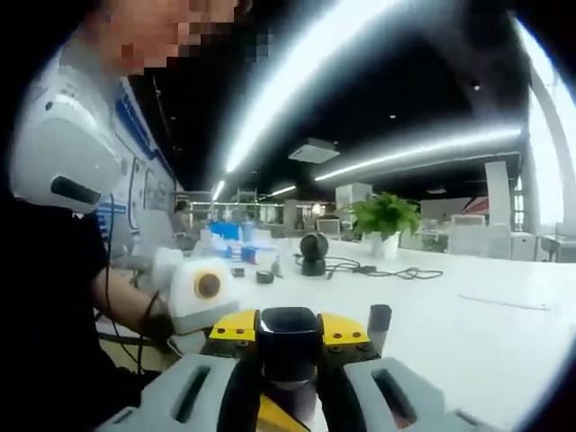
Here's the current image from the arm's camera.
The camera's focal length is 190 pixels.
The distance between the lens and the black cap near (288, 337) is 3.1 inches.
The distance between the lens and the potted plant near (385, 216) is 30.2 inches.
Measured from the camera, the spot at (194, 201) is 182.0 inches away.
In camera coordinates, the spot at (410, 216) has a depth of 29.3 inches.
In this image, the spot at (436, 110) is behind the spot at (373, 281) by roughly 53.4 inches.
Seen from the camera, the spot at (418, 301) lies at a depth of 13.1 inches.
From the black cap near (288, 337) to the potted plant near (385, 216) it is 31.2 inches.
